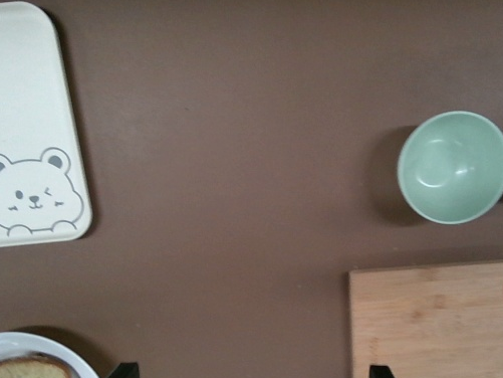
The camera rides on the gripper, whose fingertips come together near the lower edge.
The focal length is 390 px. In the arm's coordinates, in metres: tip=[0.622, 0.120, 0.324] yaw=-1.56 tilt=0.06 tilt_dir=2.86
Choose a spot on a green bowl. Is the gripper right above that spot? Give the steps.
Green bowl: at (454, 165)
Going straight down, the gripper lands at: (276, 236)
Gap right in the image ≈ 0.210 m
Gap up in the image ≈ 0.085 m
Image right, in the arm's axes = (cos(yaw), sin(yaw)) = (cos(-1.56), sin(-1.56)) = (0.011, -1.000)
Image up, in the arm's axes = (-sin(yaw), cos(yaw)) = (1.000, 0.011)
Move = gap right · image right + gap up · image up = 0.210 · (0.011, -1.000) + 0.085 · (1.000, 0.011) = (0.087, -0.209) m
Target = tip + move = (0.622, 0.120) + (0.087, -0.209) = (0.709, -0.089) m
Length of the move = √(0.087² + (-0.209)²) = 0.226 m
Lined up (within 0.02 m)? 0.226 ≥ 0.02, so no
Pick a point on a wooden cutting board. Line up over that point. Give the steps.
Wooden cutting board: at (458, 349)
Going straight down, the gripper lands at: (276, 236)
Gap right in the image ≈ 0.233 m
Gap up in the image ≈ -0.150 m
Image right, in the arm's axes = (cos(yaw), sin(yaw)) = (cos(-1.56), sin(-1.56)) = (0.011, -1.000)
Image up, in the arm's axes = (-sin(yaw), cos(yaw)) = (1.000, 0.011)
Move = gap right · image right + gap up · image up = 0.233 · (0.011, -1.000) + (-0.150) · (1.000, 0.011) = (-0.147, -0.235) m
Target = tip + move = (0.622, 0.120) + (-0.147, -0.235) = (0.475, -0.115) m
Length of the move = √((-0.147)² + (-0.235)²) = 0.277 m
Already lined up (within 0.02 m)? 0.277 ≥ 0.02, so no
